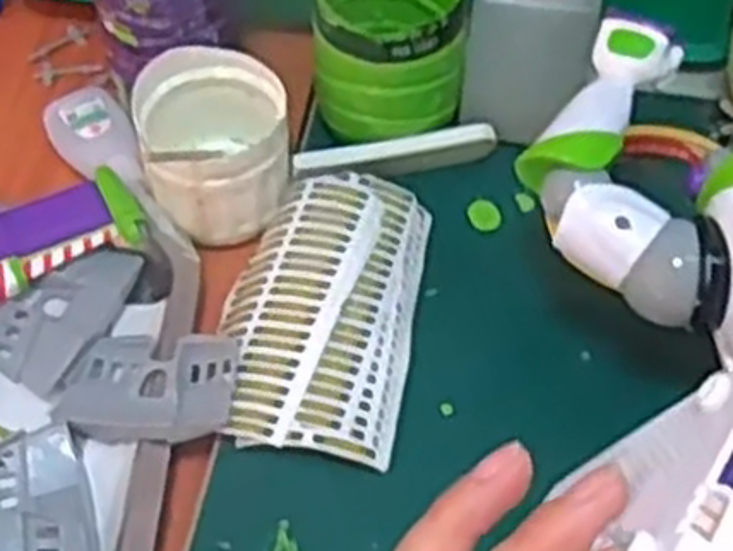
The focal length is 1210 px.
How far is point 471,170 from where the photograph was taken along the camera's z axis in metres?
0.532

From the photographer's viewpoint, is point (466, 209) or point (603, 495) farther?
point (466, 209)

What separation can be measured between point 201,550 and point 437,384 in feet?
0.365

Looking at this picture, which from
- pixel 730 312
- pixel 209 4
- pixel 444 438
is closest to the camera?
pixel 730 312

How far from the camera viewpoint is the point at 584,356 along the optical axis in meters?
0.487

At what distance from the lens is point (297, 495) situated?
1.442 feet

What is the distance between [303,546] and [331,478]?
0.027 m

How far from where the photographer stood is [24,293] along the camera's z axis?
0.488 m

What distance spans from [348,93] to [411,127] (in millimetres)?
31

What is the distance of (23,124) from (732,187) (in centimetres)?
33.2

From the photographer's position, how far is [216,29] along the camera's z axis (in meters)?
0.514

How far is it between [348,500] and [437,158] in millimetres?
167

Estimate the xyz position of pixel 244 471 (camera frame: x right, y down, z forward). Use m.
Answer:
(-0.045, 0.072, 0.443)

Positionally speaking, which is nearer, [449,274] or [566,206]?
[566,206]

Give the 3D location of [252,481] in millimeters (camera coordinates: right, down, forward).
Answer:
(-42, 76, 441)

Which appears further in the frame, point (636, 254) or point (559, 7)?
point (559, 7)

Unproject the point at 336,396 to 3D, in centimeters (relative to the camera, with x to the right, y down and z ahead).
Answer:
(-1.1, 4.5, 45.0)

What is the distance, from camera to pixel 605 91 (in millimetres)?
447

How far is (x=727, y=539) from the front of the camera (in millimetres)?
217

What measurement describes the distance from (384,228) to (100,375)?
0.129 m

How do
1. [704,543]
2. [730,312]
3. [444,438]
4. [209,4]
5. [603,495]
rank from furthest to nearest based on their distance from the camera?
1. [209,4]
2. [444,438]
3. [730,312]
4. [603,495]
5. [704,543]

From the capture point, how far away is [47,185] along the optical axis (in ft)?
1.820

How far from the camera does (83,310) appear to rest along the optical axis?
0.493 metres
